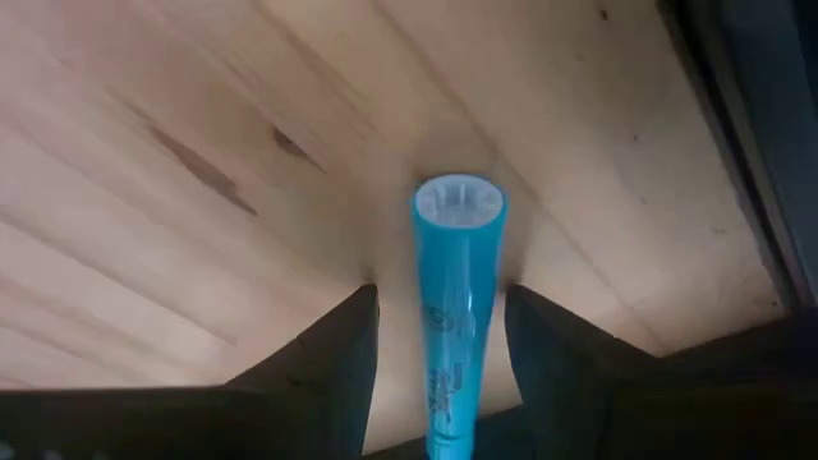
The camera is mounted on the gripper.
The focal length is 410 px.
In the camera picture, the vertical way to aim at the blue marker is up.
